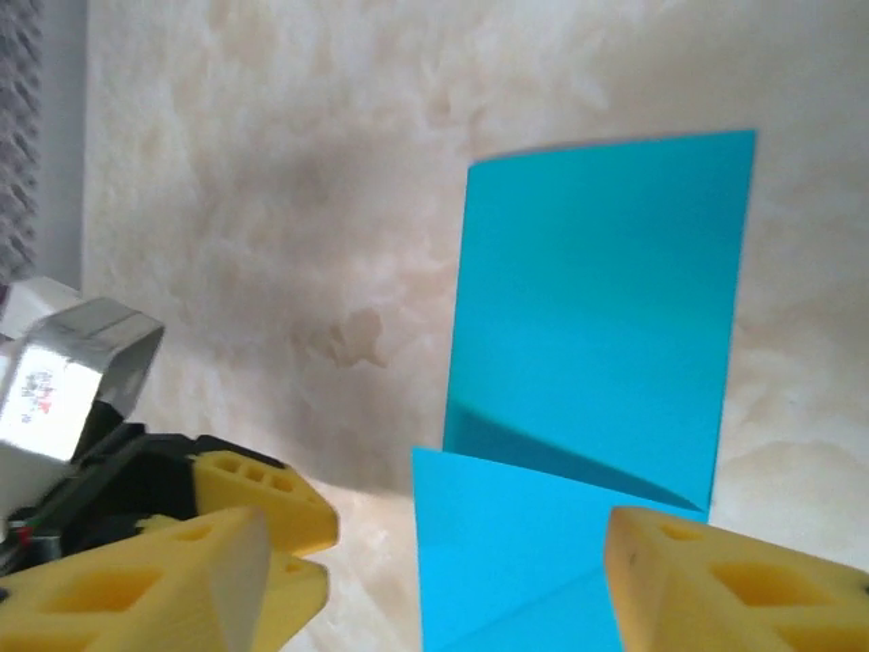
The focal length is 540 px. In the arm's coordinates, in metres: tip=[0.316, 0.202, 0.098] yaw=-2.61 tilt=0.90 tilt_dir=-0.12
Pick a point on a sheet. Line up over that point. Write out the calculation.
Sheet: at (598, 299)
Going straight down, the gripper lands at: (651, 461)
Offset right in the picture ≈ -0.016 m
Offset up in the picture ≈ 0.049 m
Picture right, in the arm's axes = (cos(yaw), sin(yaw)) = (cos(-2.61), sin(-2.61)) = (-0.862, -0.507)
Picture up, in the arm's axes = (-sin(yaw), cos(yaw)) = (0.507, -0.862)
Move = offset right × picture right + offset up × picture up = -0.016 × (-0.862, -0.507) + 0.049 × (0.507, -0.862) = (0.039, -0.034) m
Goal = tip + move = (0.316, 0.202) + (0.039, -0.034) = (0.355, 0.168) m
Length of the move = √(0.039² + (-0.034)²) = 0.052 m
Lined up already (within 0.02 m)? 0.052 ≥ 0.02, so no
